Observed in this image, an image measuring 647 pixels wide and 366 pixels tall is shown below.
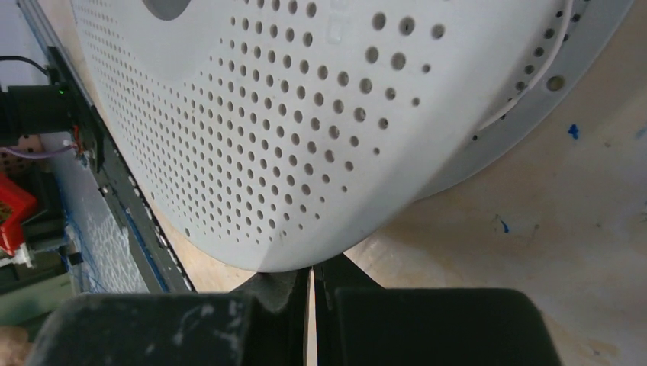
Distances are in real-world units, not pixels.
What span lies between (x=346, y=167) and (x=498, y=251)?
7.4 cm

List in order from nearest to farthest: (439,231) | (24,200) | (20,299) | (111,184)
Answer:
(439,231)
(111,184)
(24,200)
(20,299)

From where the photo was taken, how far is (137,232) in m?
0.401

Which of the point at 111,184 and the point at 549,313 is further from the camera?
the point at 111,184

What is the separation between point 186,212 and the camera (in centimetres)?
11.1

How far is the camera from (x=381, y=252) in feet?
0.476

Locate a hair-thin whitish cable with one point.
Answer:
[541, 74]

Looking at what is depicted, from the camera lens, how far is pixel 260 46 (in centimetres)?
7.1

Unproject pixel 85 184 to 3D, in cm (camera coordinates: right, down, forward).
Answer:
(-39.1, -0.1, 53.6)

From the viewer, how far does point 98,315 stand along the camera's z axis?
3.2 cm

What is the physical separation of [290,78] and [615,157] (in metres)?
0.084

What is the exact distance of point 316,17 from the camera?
6.1 centimetres

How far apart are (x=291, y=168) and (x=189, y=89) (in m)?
0.042

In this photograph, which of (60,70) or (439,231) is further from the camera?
(60,70)

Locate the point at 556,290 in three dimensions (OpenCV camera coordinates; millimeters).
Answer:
(72, 32, 100)

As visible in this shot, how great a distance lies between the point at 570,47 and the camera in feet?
0.276

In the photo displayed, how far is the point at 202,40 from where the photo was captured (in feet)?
0.273

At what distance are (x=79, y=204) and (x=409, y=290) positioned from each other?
0.753m
